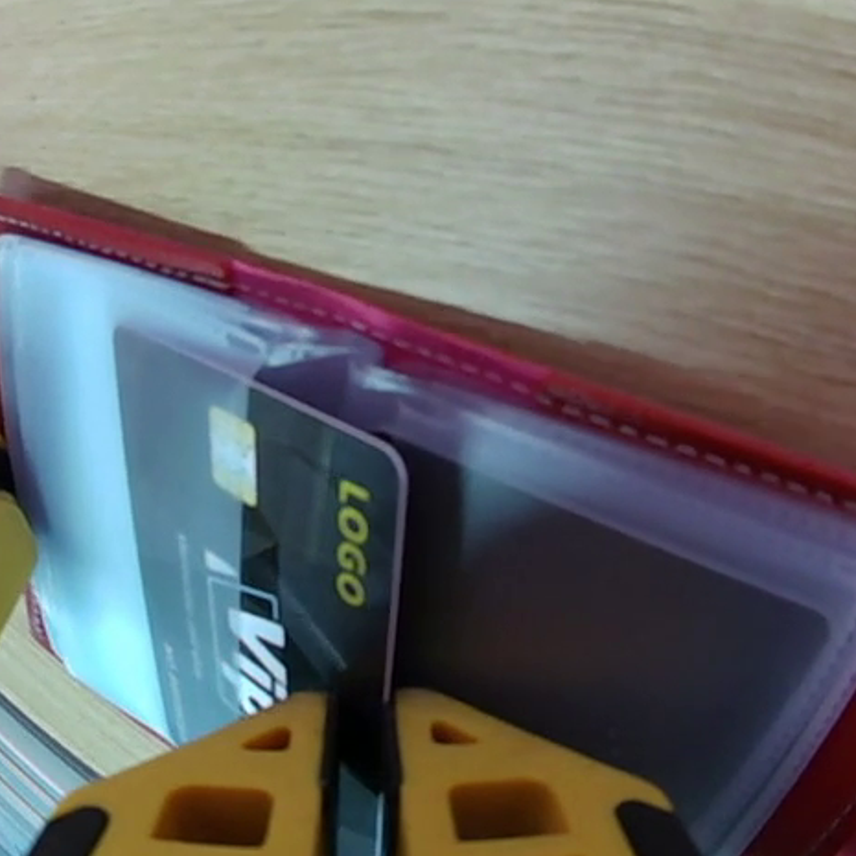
If the black credit card near [271, 549] were shoved to the left across the picture, would it head toward the middle or the edge?

The edge

Drag the open card holder near [696, 442] horizontally toward the nearest side edge of the frame. Which of its sides is at the front, right or left?

Right

For the longest reach from an image edge to the black credit card near [271, 549], should the arm enter from the left or right edge?

Right

